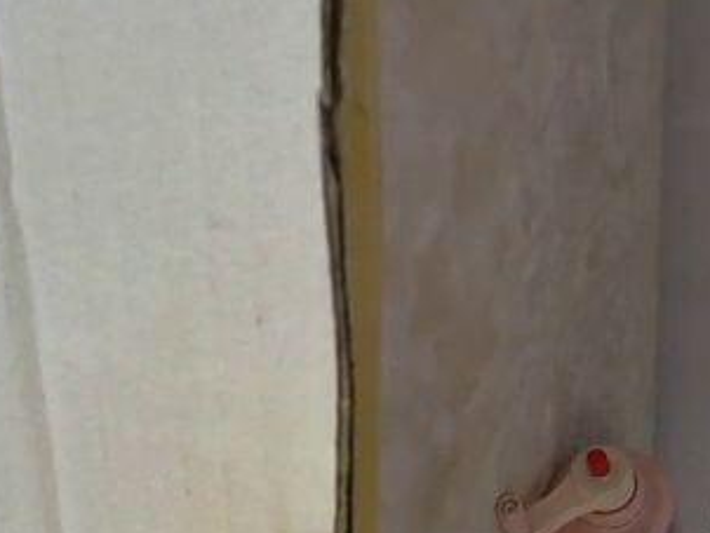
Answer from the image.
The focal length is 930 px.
Say which is nearer to the lens: the surface at x=114, y=85 or the surface at x=276, y=383.
the surface at x=114, y=85
Is the surface at x=694, y=475 at less than 31 centimetres from the camera?
no
How much distance separates the camera from the surface at x=405, y=36? Roughly is fine.
27 centimetres
Which is at a greater distance from the camera, the surface at x=410, y=343 or the surface at x=487, y=442?
the surface at x=487, y=442
what depth is the surface at x=447, y=508 at
Roughly is fine.
35 centimetres
How far do you reckon the surface at x=276, y=383 is from the surface at x=694, y=475? Roughly is fine.
40 centimetres
